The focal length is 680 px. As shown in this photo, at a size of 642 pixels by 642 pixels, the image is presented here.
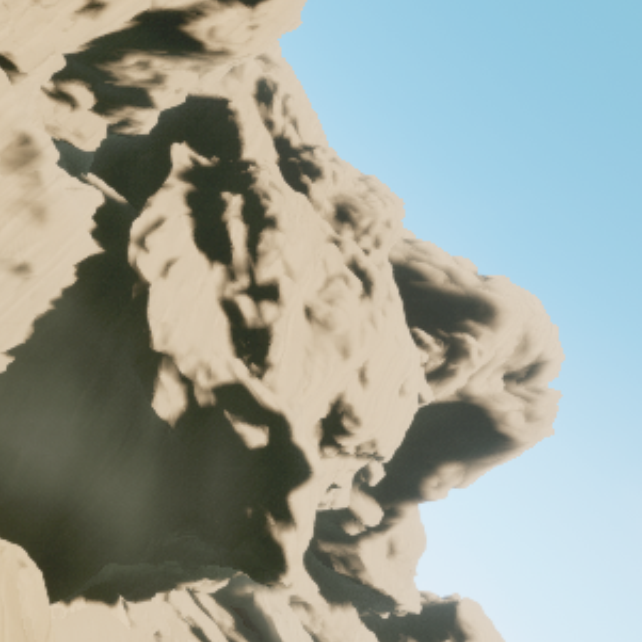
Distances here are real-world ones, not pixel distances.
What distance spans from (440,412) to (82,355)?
48081 mm

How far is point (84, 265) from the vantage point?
38.0m

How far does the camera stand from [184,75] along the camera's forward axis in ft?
144

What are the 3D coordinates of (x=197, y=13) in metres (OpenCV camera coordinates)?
(-7.18, -17.83, 37.15)

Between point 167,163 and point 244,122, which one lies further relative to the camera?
point 244,122

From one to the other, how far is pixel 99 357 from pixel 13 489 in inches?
316

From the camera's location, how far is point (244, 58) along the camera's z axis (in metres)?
44.5

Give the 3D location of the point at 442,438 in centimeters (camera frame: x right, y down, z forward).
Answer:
(1277, 1233, 7919)

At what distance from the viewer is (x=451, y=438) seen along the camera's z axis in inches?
3133

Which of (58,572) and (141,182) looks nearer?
(58,572)

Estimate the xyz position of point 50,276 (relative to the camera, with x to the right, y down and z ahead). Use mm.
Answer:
(-14074, -2369, 33791)

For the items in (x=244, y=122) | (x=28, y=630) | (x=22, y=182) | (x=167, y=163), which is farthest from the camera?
(x=244, y=122)

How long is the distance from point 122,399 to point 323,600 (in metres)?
52.2

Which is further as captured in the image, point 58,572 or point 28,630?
point 58,572

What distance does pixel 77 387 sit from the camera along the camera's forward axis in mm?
36545

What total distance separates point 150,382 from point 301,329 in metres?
12.0

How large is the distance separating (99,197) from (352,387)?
70.8 feet

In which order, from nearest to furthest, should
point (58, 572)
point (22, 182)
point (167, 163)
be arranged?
point (22, 182) → point (58, 572) → point (167, 163)

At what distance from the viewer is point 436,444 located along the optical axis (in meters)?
79.7

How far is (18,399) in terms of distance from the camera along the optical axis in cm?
3400

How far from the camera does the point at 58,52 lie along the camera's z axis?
32.2 m

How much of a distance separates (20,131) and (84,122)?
55.2ft

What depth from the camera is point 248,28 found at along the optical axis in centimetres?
3980
